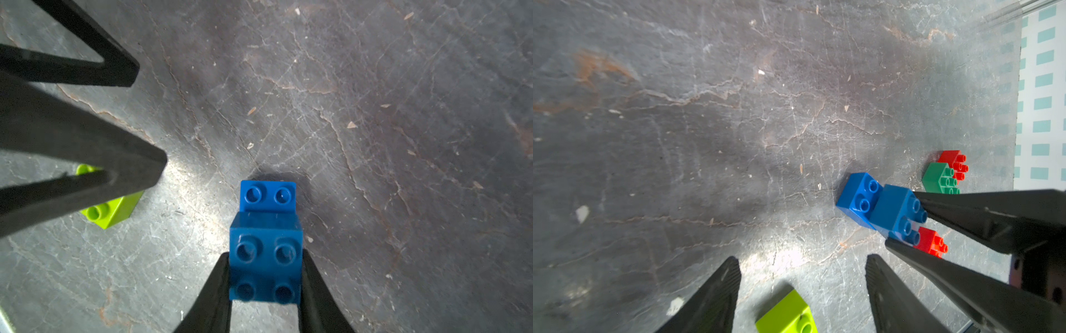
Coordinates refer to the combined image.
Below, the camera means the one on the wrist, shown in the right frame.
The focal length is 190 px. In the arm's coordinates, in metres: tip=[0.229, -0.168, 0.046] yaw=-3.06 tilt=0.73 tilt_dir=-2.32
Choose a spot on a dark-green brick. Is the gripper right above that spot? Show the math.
Dark-green brick: pixel (939, 178)
Where the gripper would land: (770, 242)
Error right in the picture ~ 0.204 m
Error up in the picture ~ 0.032 m
Picture right, in the arm's axes = (cos(yaw), sin(yaw)) = (cos(-3.06), sin(-3.06)) = (-0.997, -0.082)
Picture up, in the arm's axes = (-sin(yaw), cos(yaw)) = (0.082, -0.997)
Move = error right * picture right + error up * picture up = 0.204 * (-0.997, -0.082) + 0.032 * (0.082, -0.997) = (-0.201, -0.049) m
Target = tip + move = (0.229, -0.168) + (-0.201, -0.049) = (0.028, -0.217) m
Length of the move = sqrt((-0.201)**2 + (-0.049)**2) = 0.207 m
Lined up (within 0.02 m)? 0.207 >= 0.02, so no
